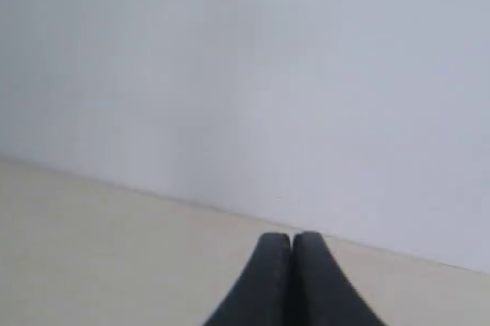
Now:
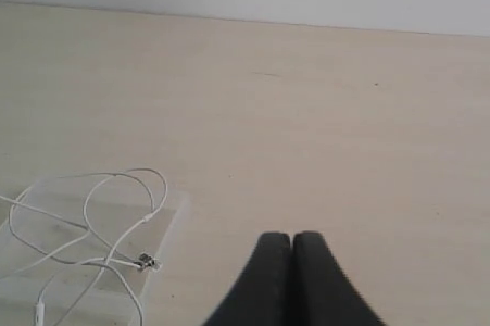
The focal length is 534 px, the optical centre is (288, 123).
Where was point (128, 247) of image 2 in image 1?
out of view
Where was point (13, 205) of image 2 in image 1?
out of view
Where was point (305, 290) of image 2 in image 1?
on the gripper
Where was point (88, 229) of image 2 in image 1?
out of view
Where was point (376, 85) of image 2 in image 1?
[407, 324]
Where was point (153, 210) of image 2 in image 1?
out of view
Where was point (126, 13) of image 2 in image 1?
[197, 205]
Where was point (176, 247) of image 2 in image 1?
out of view
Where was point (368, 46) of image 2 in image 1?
[405, 273]
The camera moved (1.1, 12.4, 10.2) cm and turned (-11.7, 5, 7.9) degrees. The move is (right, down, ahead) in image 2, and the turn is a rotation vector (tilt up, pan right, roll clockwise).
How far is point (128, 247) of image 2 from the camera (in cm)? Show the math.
Match in image 1: out of view, so can't triangulate
Depth by eye ≈ 36.1 cm
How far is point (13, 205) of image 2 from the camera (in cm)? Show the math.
Match in image 1: out of view, so can't triangulate
Depth by eye ≈ 38.4 cm
